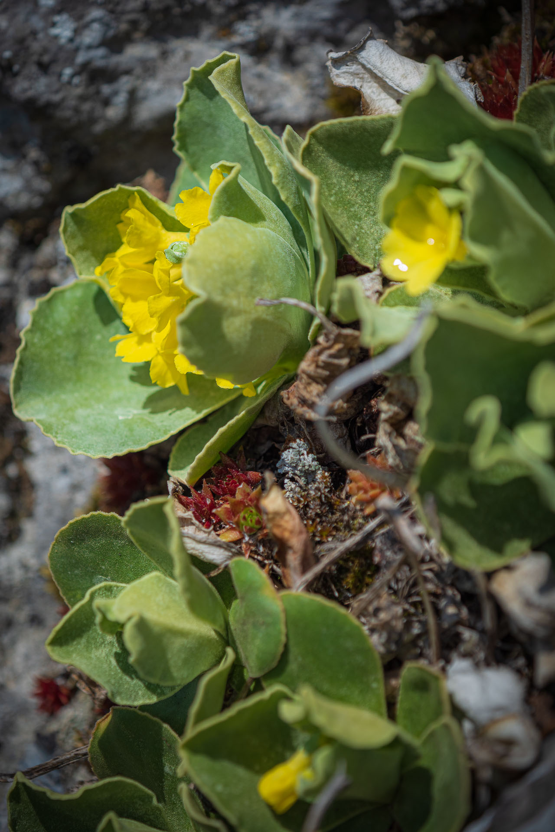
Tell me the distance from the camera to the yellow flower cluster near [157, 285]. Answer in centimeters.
19.3 cm.

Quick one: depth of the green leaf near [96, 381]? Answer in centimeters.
20.9 cm.

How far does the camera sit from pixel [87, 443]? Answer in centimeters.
19.4 cm.

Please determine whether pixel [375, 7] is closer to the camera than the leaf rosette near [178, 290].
Nope.

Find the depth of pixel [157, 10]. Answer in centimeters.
23.2 cm.

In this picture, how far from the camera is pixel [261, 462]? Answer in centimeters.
19.7 cm.

